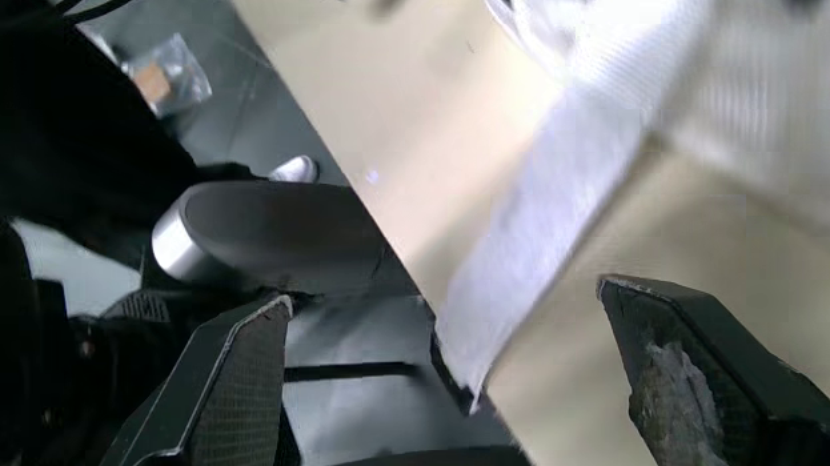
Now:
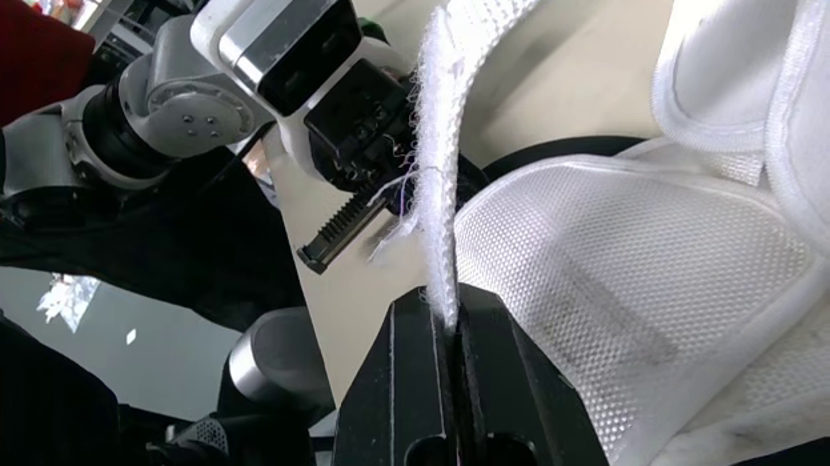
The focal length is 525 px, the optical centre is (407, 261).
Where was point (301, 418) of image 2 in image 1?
[247, 302]
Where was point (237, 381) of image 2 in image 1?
[163, 262]
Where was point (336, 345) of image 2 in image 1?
[342, 122]
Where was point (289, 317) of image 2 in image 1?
[224, 188]
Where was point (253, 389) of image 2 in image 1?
[185, 269]
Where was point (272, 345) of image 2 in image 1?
[209, 216]
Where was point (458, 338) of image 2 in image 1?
on the gripper
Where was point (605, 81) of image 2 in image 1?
out of view
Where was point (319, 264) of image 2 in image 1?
out of view
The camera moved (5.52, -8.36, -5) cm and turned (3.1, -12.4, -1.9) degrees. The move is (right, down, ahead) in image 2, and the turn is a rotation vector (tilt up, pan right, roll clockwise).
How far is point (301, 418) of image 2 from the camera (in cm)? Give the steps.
Match in image 1: (247, 302)
Lens distortion: small
Corrected for the turn = (247, 302) rotated by (-3.1, 12.4, 1.9) degrees = (363, 325)
Shift in y = 325 - 418 = -93 px
Pixels from centre = 325 - 261 = 64 px
Depth = (focal length · move down - pixels from centre · move ahead) / shift = (525 · (-8.36) - 64 · (-5)) / (-93) = (-4389 - (-320)) / (-93) = -4069 / (-93) = 43.8 cm
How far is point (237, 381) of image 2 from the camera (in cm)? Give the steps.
Match in image 1: (163, 262)
Lens distortion: small
Corrected for the turn = (163, 262) rotated by (-3.1, 12.4, 1.9) degrees = (290, 284)
Shift in y = 284 - 381 = -97 px
Pixels from centre = 284 - 261 = 23 px
Depth = (focal length · move down - pixels from centre · move ahead) / shift = (525 · (-8.36) - 23 · (-5)) / (-97) = (-4389 - (-115)) / (-97) = -4274 / (-97) = 44.1 cm
